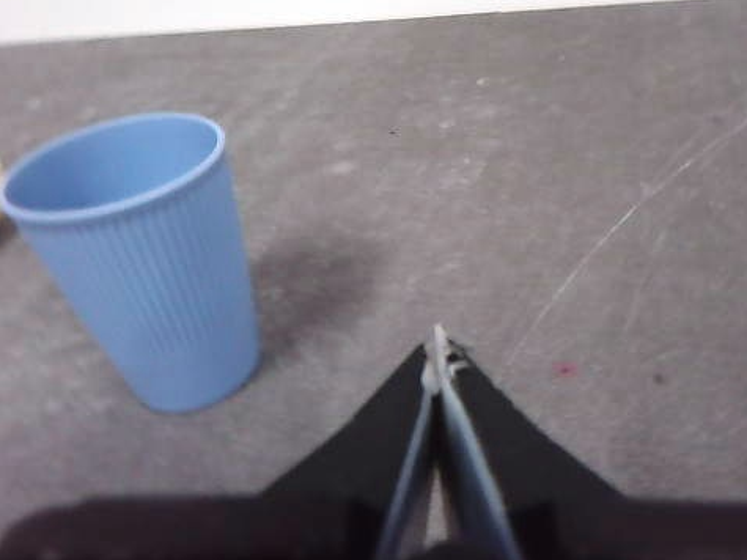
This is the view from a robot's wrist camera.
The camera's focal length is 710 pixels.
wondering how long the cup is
12.3 cm.
